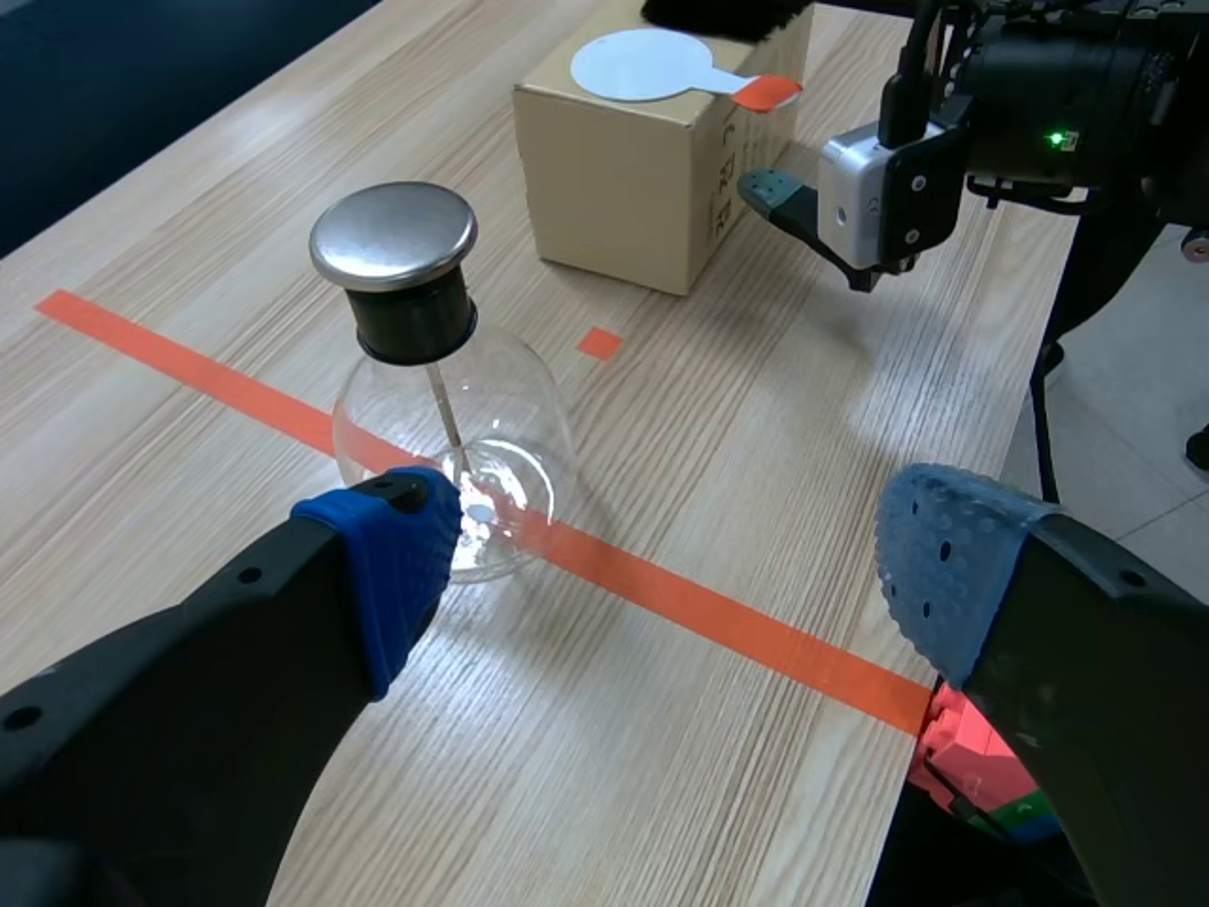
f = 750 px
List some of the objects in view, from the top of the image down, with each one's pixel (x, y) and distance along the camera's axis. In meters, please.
- cardboard box: [645, 193], 0.369 m
- glass jar with lid: [444, 388], 0.254 m
- red plastic block: [956, 737], 0.245 m

